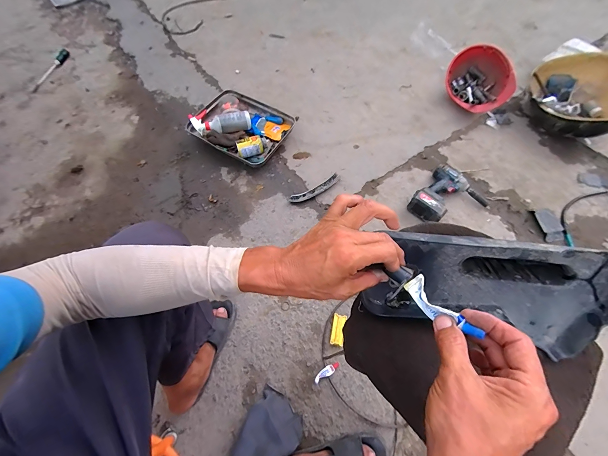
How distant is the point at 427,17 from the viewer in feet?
4.87

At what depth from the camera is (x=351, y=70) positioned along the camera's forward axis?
130.7cm

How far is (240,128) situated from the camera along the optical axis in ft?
3.54

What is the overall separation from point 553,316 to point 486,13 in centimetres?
180.3

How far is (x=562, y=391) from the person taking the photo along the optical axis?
1.120 ft

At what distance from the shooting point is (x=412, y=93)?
1.24 m

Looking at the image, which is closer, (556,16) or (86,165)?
(86,165)

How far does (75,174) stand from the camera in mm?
1004

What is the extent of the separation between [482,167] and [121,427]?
127.5cm

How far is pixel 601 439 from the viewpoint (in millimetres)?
659

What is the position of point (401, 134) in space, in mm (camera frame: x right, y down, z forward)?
(402, -386, 1133)

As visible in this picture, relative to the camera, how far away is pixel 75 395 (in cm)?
35.0

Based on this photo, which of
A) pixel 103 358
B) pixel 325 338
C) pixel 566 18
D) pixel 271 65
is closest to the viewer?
pixel 103 358

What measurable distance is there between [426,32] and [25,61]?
6.140 ft

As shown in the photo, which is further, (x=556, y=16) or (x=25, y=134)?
(x=556, y=16)

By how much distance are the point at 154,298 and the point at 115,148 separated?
1017 mm

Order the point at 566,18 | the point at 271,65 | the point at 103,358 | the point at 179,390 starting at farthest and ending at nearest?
the point at 566,18, the point at 271,65, the point at 179,390, the point at 103,358

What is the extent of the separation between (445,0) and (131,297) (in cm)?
211.2

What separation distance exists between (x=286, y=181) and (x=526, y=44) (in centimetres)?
151.6

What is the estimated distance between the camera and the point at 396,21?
1475mm

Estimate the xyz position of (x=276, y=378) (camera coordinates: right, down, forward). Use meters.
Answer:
(-0.072, 0.400, 0.731)

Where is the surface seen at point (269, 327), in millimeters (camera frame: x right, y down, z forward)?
(-100, 286, 787)

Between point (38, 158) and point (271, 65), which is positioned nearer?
point (38, 158)
